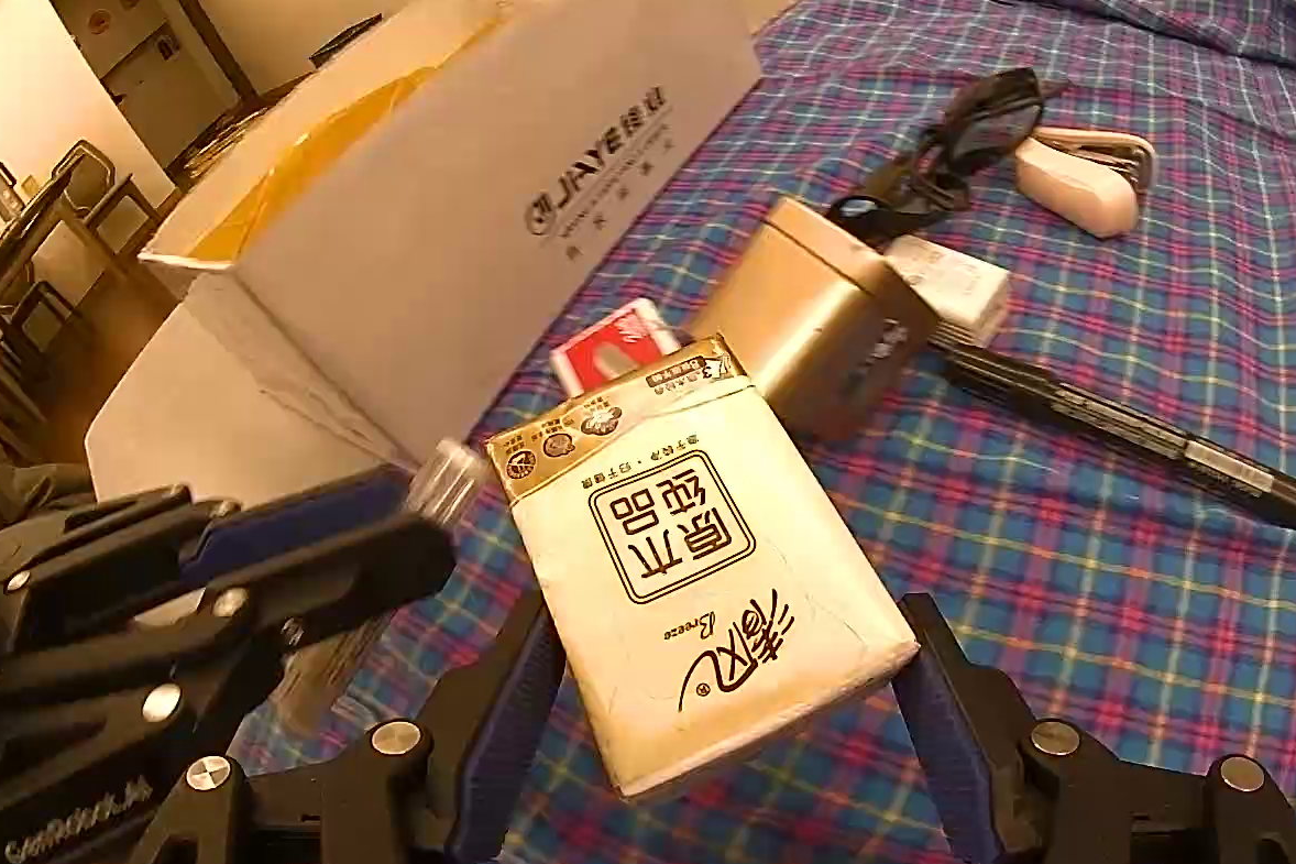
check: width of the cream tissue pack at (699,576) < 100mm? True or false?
true
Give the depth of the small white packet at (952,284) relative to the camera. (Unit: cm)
20.5cm
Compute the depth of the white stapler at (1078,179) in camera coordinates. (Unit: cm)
21.6cm
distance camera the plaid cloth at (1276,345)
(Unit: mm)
176mm
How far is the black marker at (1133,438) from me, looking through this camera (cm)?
16.6cm
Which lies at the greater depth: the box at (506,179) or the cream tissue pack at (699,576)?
the box
